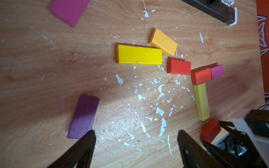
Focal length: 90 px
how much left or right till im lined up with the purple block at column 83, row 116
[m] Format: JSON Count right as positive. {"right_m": -0.077}
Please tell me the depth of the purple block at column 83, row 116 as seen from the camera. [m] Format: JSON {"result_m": 0.139}
